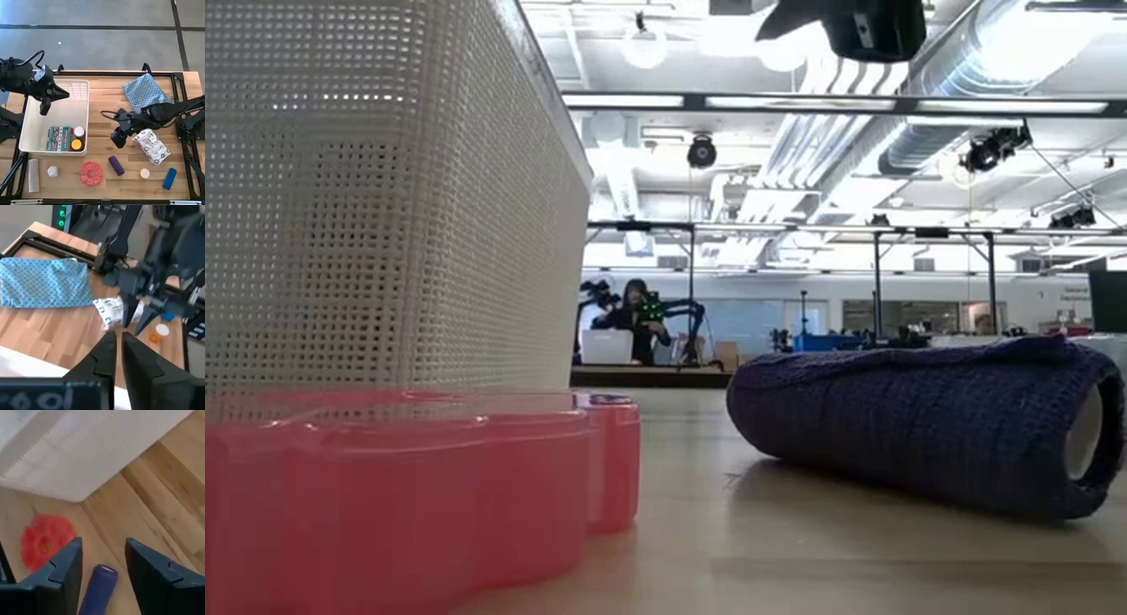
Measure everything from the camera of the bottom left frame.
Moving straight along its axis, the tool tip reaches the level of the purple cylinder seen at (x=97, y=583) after 15 cm.
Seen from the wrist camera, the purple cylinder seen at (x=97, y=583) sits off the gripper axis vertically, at 16 cm down.
